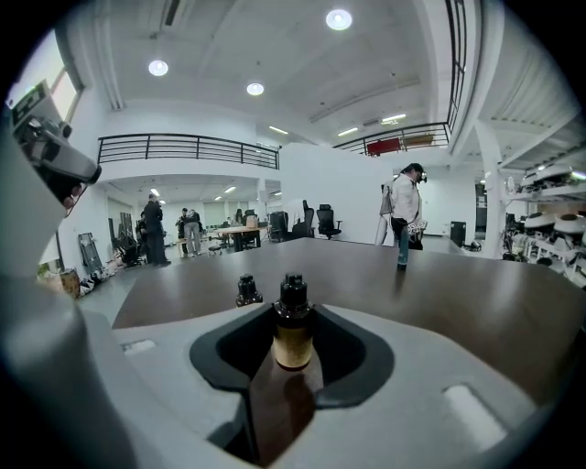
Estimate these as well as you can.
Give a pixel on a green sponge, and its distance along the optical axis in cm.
not in this picture

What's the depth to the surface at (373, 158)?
291 cm

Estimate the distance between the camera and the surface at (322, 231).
372 cm

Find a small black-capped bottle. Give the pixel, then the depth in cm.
(248, 291), 13 cm

